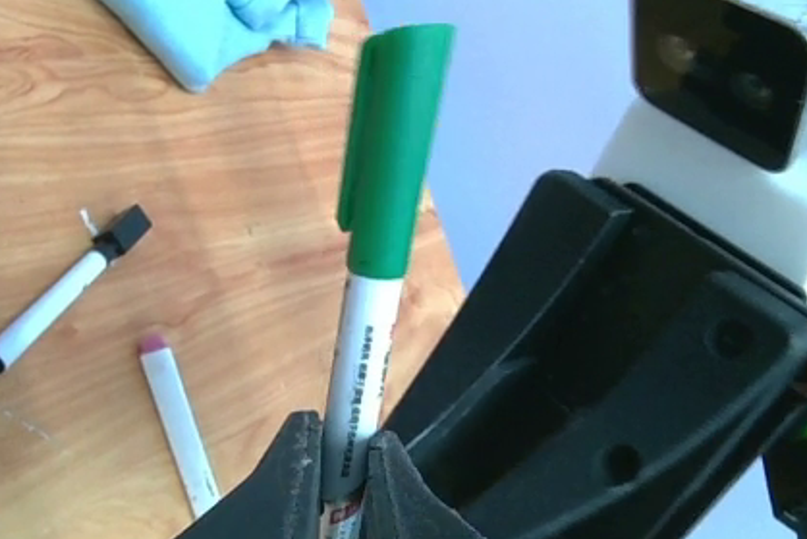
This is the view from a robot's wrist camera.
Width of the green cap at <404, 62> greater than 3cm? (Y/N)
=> N
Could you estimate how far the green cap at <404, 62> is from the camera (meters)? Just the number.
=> 0.120
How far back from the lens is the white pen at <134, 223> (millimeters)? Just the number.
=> 321
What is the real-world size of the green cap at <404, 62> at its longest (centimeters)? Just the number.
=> 4.1
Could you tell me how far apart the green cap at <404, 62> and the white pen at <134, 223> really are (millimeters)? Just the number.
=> 224
